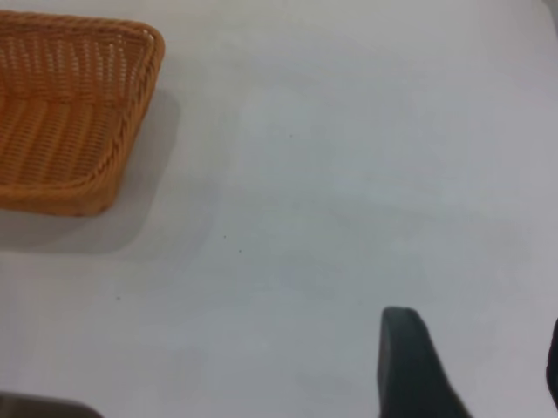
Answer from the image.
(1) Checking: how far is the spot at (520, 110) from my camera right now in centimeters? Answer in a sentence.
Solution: The z-distance from the camera to the spot at (520, 110) is 56.9 cm.
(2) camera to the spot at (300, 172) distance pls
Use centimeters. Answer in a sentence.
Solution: The estimated depth of the spot at (300, 172) from the camera is 51.8 cm.
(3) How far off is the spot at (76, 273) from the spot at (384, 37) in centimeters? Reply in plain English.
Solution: Straight-line distance, the spot at (384, 37) to the spot at (76, 273): 42.8 cm.
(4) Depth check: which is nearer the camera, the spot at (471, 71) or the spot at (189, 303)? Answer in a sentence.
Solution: Of the spot at (471, 71) and the spot at (189, 303), the camera is closer to the spot at (189, 303).
